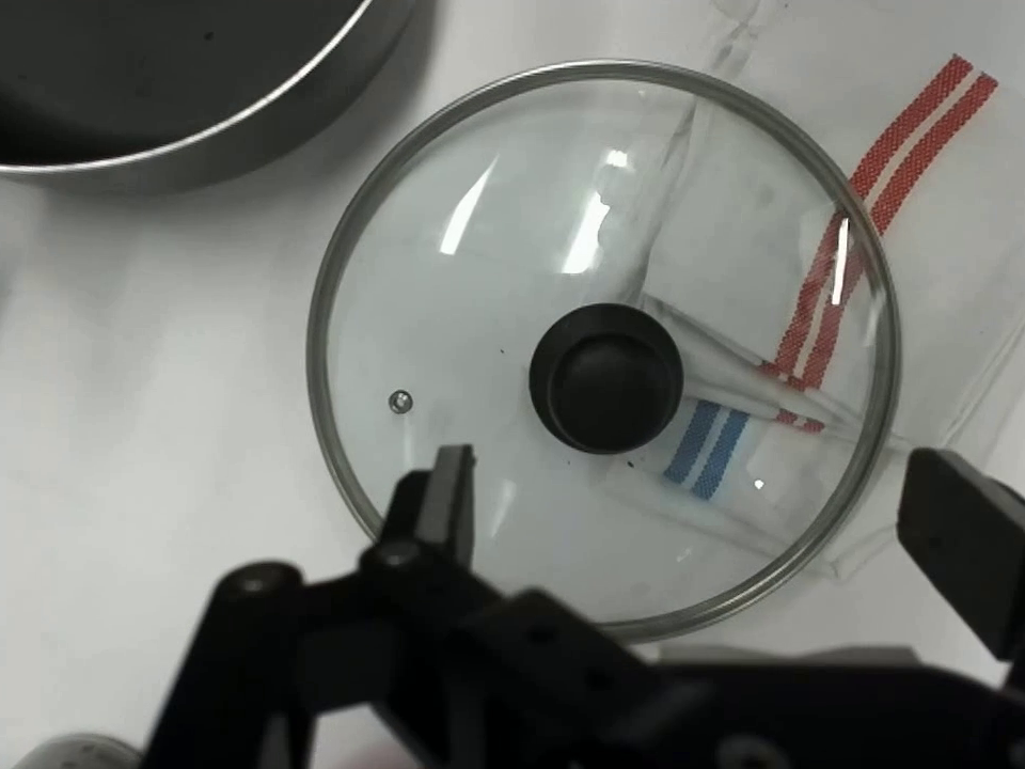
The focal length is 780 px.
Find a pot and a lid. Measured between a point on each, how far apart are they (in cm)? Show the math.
Pot: at (82, 94), depth ≈ 32.9 cm
Lid: at (509, 340), depth ≈ 35.5 cm
Offset across the image ≈ 20.5 cm
Depth offset = 35.5 − 32.9 = 2.6 cm
Total distance = √(offset across the image² + depth offset²) = √(20.5² + 2.6²) = 20.7 cm
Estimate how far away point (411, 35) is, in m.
0.34
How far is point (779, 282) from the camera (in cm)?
31.5
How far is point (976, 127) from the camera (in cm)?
31.7
